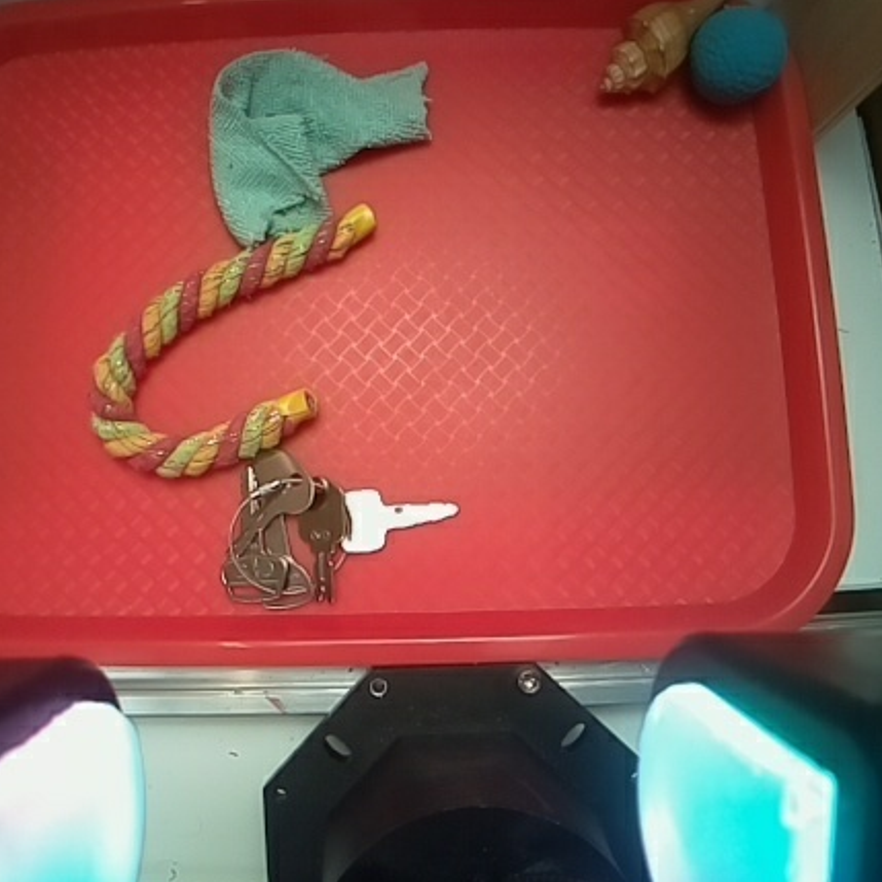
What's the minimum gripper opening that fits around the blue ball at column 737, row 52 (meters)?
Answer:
0.040 meters
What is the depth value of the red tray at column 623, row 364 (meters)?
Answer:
0.287 meters
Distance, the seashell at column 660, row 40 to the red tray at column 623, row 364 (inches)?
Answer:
5.4 inches
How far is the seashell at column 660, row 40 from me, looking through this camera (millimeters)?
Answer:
271 millimeters
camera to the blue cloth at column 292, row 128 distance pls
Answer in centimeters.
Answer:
28.3 centimeters
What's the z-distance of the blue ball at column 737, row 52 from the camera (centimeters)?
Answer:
26.5 centimeters
